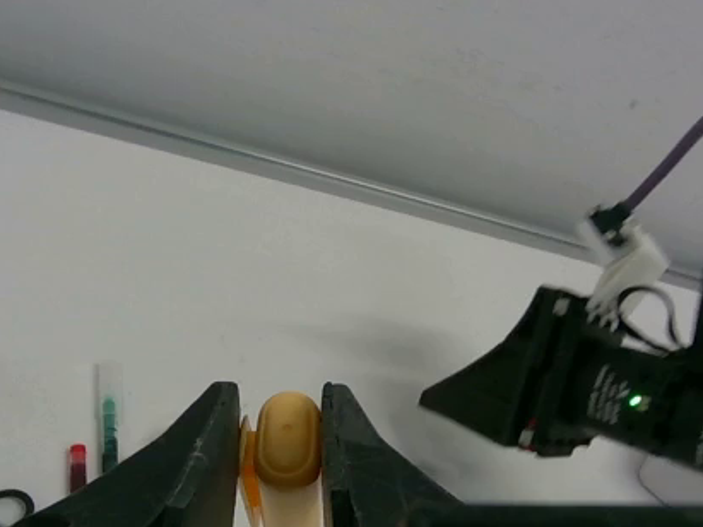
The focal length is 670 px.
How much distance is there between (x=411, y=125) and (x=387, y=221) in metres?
0.099

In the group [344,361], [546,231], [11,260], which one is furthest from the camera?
[546,231]

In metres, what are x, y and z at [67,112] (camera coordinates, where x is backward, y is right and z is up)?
(-0.574, -0.246, 0.131)

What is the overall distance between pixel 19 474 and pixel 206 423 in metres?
0.305

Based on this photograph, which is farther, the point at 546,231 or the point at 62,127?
the point at 546,231

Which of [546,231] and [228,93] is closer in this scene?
[228,93]

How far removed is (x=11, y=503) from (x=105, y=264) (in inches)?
7.18

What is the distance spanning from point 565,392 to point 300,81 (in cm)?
36.6

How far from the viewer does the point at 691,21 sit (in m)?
0.596

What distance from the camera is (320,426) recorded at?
0.448ft

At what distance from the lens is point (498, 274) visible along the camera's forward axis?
24.97 inches

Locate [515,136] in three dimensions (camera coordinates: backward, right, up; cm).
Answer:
(-66.6, 15.6, 12.1)

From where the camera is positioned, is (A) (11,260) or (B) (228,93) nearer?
(A) (11,260)

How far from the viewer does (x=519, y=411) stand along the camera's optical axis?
393 millimetres

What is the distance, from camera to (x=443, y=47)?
0.596 meters

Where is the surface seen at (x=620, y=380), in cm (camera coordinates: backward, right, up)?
(-36.8, 14.5, -6.4)

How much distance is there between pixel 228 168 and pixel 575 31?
317mm

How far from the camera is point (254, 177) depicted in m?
0.590

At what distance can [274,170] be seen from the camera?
0.627 m

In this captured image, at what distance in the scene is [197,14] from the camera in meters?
0.560

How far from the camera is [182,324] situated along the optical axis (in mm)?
462

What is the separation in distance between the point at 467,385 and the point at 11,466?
0.913 ft

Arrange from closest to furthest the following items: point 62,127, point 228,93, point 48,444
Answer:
point 48,444, point 62,127, point 228,93
